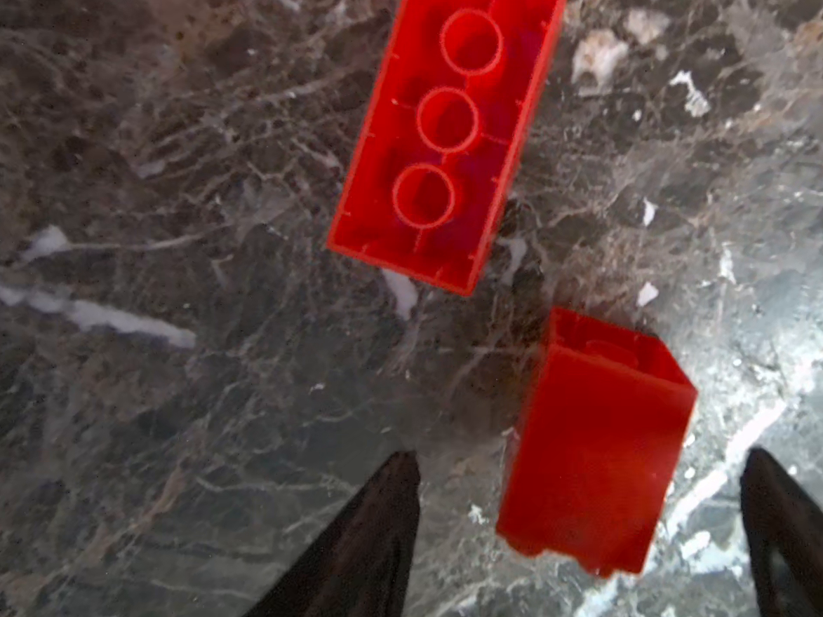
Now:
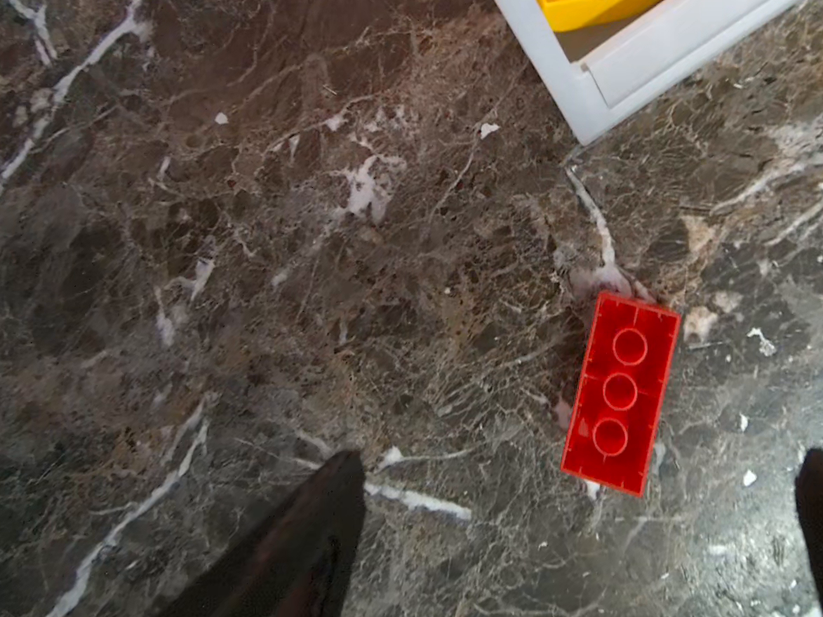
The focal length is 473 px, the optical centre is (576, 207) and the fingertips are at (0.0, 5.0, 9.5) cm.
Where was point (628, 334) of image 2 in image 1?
[469, 19]
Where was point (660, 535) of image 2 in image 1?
[506, 373]
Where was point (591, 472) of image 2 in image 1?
[384, 255]
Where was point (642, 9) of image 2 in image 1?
out of view
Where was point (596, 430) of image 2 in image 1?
[399, 183]
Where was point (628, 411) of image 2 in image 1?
[459, 154]
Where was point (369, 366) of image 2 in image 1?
[2, 82]
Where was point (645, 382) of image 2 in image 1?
[494, 112]
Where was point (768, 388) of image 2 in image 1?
[690, 165]
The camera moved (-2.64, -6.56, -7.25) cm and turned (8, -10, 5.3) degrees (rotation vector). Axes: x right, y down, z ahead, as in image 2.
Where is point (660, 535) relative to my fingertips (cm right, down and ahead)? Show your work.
Match in image 1: (506, 373)
Lens distortion: small, but non-square pixels can throw off triangulation
Depth by eye ≈ 19.1 cm
Right of the camera ≈ 3.4 cm
Down from the camera ≈ 12.4 cm
Offset = (right, down, depth) - fingertips = (3.4, 12.4, 19.1) - (0.0, 5.0, 9.5) = (3.4, 7.4, 9.6) cm
Would the fingertips close on that exact spot? no
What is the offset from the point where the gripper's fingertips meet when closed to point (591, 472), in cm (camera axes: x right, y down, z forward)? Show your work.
Match in image 1: (384, 255)
Lens distortion: small, but non-square pixels can throw off triangulation
Depth by eye ≈ 17.4 cm
Right of the camera ≈ 0.5 cm
Down from the camera ≈ 9.1 cm
Offset = (right, down, depth) - fingertips = (0.5, 9.1, 17.4) - (0.0, 5.0, 9.5) = (0.5, 4.1, 7.9) cm
Would the fingertips close on that exact spot? no
